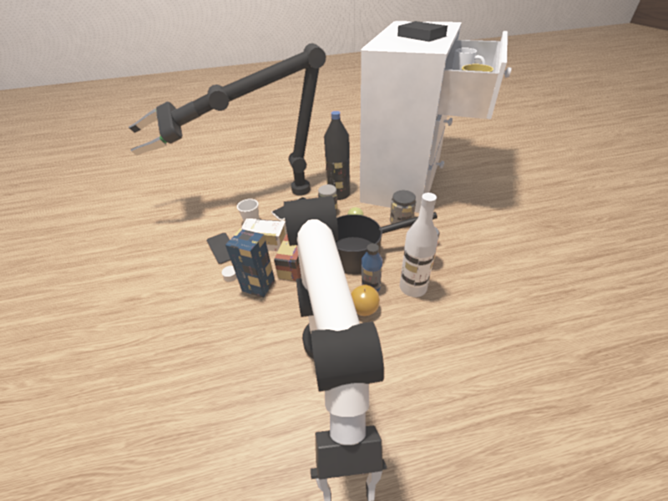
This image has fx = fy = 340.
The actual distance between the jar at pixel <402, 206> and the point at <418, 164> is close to 14.4 cm.
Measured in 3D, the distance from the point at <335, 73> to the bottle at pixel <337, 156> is 159.0 cm.
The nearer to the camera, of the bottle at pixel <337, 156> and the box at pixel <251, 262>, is the box.
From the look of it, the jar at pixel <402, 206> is 107.8 cm from the camera.
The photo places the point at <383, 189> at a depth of 118.4 cm.
